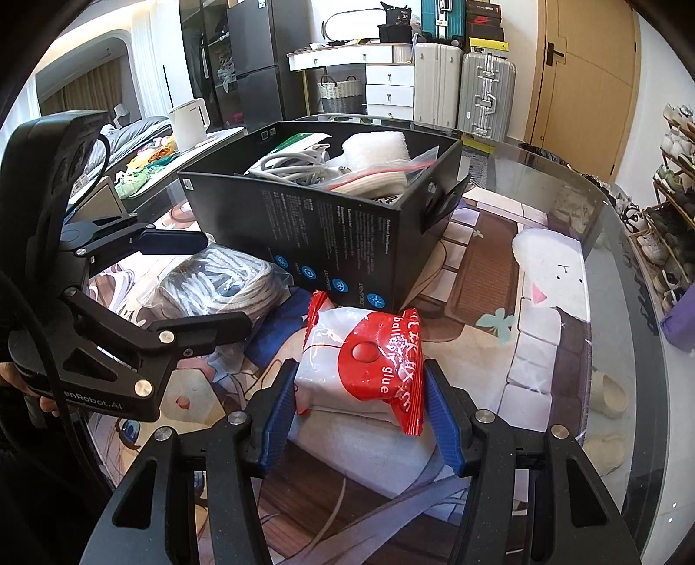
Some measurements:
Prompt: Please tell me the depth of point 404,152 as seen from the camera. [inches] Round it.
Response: 6 inches

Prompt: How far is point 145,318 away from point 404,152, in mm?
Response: 222 millimetres

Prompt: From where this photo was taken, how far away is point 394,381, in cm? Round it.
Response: 10 centimetres

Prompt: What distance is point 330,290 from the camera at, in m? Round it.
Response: 0.15 metres

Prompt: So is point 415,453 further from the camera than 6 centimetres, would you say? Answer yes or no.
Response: yes

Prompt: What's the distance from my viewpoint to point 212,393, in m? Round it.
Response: 0.12 metres

